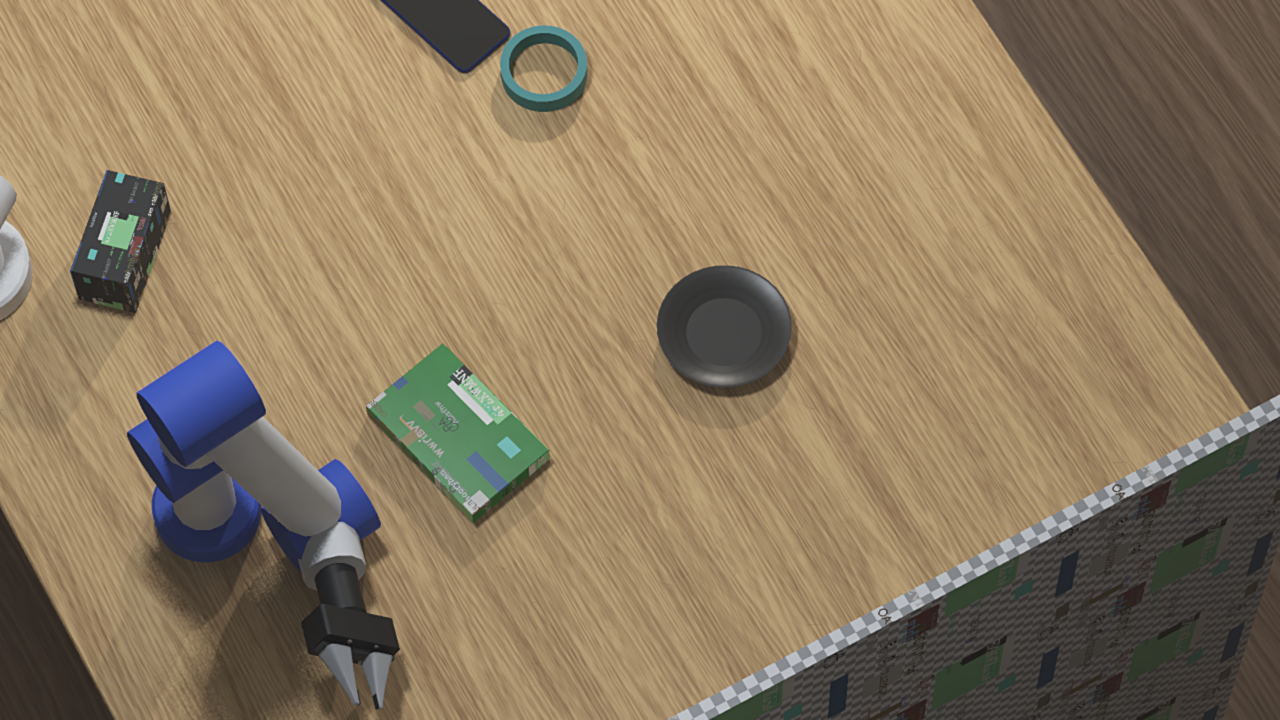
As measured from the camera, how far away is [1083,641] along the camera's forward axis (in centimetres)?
458.4

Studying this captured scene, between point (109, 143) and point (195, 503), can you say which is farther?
point (109, 143)

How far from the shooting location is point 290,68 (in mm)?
4688

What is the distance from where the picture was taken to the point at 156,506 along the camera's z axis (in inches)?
174.51

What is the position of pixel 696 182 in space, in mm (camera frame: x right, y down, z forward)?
(61, -192, 4621)

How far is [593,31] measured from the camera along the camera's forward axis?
470.2 centimetres

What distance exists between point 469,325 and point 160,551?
41.0 centimetres

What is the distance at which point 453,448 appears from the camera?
4.467 metres

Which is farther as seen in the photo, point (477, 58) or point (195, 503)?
point (477, 58)

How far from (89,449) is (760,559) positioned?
0.718 metres

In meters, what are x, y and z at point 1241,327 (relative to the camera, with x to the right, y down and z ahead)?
(0.779, -0.042, 5.522)

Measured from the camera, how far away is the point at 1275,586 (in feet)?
17.618

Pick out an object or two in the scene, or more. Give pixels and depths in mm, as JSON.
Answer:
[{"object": "box", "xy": [458, 432], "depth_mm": 4475}]

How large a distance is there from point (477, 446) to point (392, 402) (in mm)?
104

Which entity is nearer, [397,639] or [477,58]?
[397,639]

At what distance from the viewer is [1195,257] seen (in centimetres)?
556.5

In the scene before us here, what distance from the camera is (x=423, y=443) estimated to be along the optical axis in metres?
4.470

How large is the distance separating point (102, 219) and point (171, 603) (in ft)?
1.395
